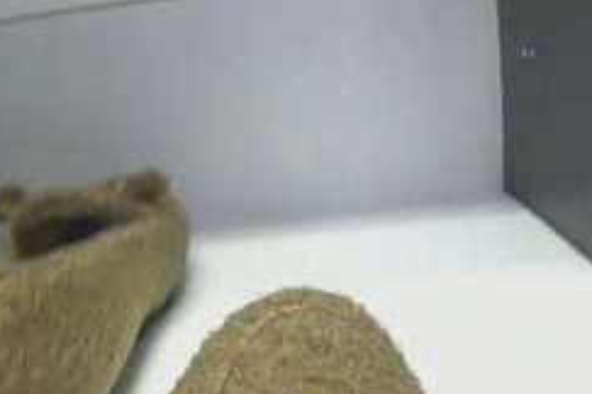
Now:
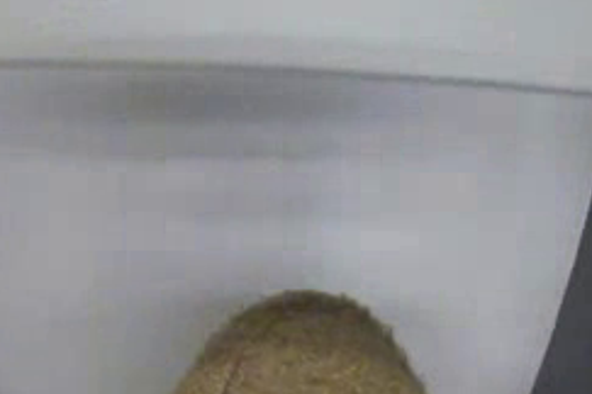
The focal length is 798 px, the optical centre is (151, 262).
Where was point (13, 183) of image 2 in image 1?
[178, 61]
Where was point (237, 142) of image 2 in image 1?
[294, 23]
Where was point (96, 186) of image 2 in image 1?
[224, 56]
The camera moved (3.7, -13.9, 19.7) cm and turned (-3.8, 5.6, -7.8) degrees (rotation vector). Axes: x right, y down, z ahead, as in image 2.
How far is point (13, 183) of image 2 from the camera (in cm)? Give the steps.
Match in image 1: (178, 61)
Lens distortion: too large to triangulate
Estimated depth ≈ 25.9 cm
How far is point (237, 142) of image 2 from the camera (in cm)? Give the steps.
Match in image 1: (294, 23)
Lens distortion: too large to triangulate
Estimated depth ≈ 25.1 cm
